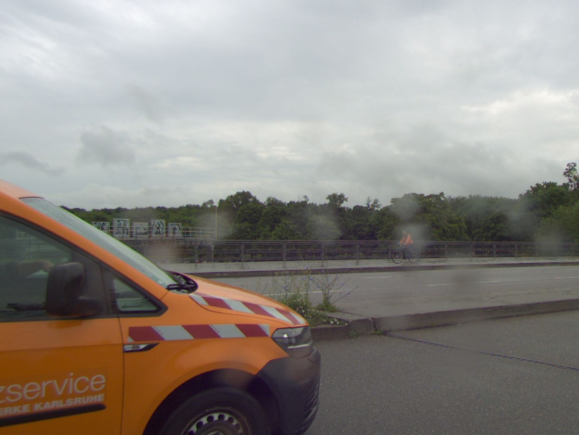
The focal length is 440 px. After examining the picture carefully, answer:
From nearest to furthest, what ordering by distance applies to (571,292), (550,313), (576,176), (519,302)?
1. (550,313)
2. (519,302)
3. (571,292)
4. (576,176)

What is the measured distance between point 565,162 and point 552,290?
219 feet

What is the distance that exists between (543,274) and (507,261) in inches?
402

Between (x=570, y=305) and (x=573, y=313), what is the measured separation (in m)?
0.77

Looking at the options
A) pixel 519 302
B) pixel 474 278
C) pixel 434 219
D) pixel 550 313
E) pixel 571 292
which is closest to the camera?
pixel 550 313

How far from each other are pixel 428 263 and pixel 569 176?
53184 millimetres

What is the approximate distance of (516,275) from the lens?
13.7 metres

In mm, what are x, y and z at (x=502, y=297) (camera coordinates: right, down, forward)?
(3690, 1328, 7199)

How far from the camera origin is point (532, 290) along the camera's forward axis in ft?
26.1

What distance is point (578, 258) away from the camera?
86.3 ft

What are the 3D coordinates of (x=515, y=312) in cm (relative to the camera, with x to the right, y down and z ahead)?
(376, 152, 690)

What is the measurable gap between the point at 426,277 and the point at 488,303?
6913mm

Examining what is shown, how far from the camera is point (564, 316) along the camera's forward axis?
256 inches

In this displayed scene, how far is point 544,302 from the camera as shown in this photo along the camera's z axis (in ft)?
24.5

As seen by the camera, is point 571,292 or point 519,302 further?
point 571,292

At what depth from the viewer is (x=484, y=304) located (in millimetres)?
6965

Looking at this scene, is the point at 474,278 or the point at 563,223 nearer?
the point at 474,278

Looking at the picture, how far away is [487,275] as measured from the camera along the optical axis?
13943mm

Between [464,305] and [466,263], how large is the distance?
56.5 ft

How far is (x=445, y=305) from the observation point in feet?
21.7

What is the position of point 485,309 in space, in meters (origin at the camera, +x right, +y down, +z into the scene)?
(3.20, 1.44, 6.84)

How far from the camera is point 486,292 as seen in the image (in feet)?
24.7

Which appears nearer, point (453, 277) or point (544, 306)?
point (544, 306)
